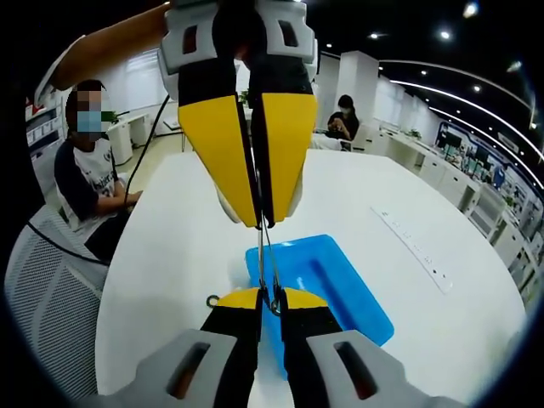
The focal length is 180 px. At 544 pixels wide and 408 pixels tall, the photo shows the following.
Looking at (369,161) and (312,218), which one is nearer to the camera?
(312,218)

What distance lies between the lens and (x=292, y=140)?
0.058 meters

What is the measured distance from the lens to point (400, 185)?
22.64 inches

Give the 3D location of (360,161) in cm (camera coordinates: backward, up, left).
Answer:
(-73.2, 20.9, -39.6)

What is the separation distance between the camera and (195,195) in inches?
15.16

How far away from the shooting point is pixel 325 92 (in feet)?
12.301

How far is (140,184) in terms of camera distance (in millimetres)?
1830

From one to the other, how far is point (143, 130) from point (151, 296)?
4.257 m

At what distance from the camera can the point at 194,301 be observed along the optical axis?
19.1 centimetres

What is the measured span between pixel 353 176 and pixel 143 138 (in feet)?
14.012

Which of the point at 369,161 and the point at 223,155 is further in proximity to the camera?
the point at 369,161

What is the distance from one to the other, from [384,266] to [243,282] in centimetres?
23.9

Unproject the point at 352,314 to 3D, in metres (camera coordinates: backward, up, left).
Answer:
(-0.184, -0.135, -0.100)

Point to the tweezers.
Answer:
(266, 246)

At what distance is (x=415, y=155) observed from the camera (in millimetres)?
2541

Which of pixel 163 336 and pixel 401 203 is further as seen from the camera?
pixel 401 203

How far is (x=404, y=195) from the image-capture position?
509mm

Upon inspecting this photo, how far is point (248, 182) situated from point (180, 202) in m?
0.360
